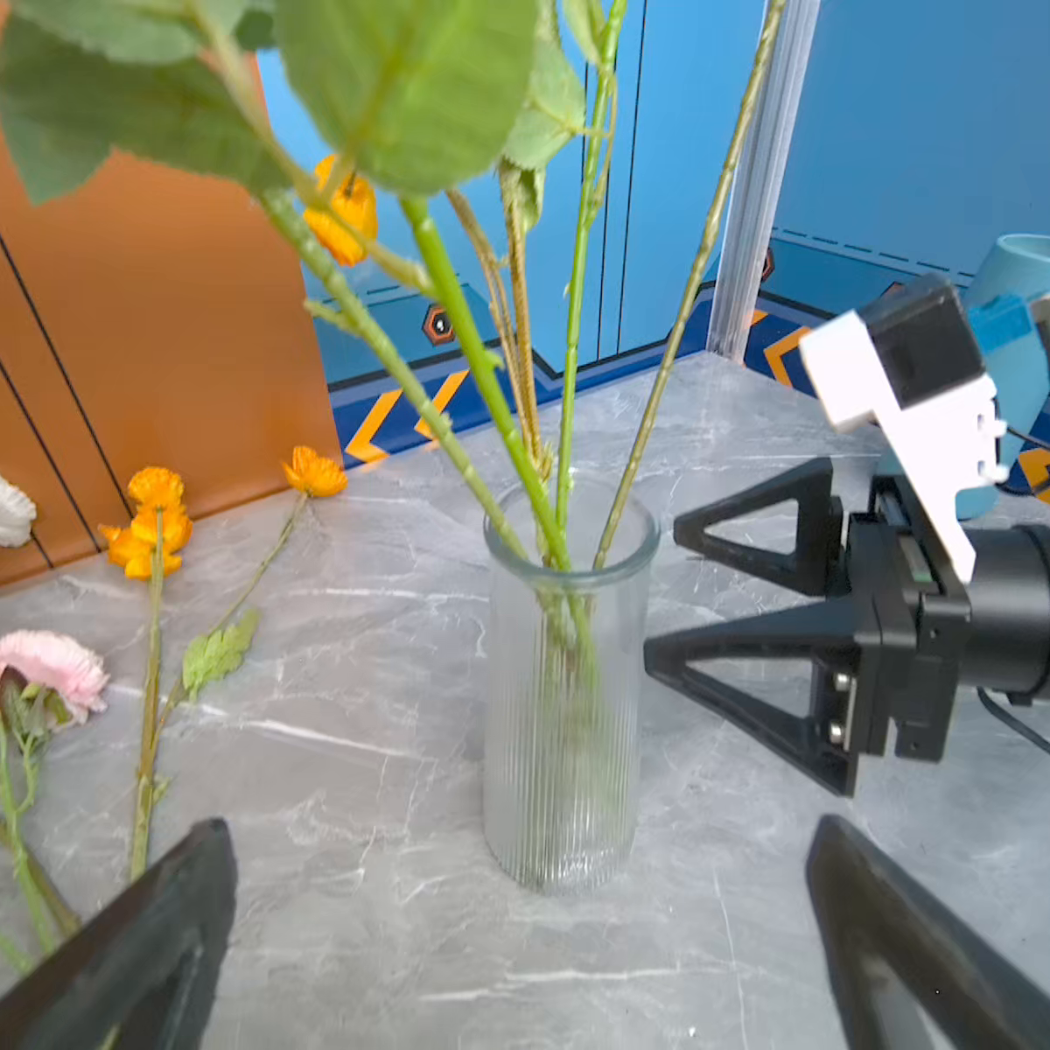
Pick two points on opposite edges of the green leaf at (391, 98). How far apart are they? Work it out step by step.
Real span ≈ 3.6 cm
Edges: (298, 98), (523, 98)
Span in pixels = 523 - 298 = 225 px
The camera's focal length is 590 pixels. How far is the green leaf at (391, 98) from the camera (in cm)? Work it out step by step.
Depth = focal length * real span / span in pixels = 590 * 3.6 / 225 = 9.4 cm
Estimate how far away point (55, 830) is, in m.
0.338
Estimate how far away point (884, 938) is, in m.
0.079
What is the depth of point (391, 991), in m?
0.279
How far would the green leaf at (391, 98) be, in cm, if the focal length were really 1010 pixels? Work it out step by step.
Depth = focal length * real span / span in pixels = 1010 * 3.6 / 225 = 16.2 cm
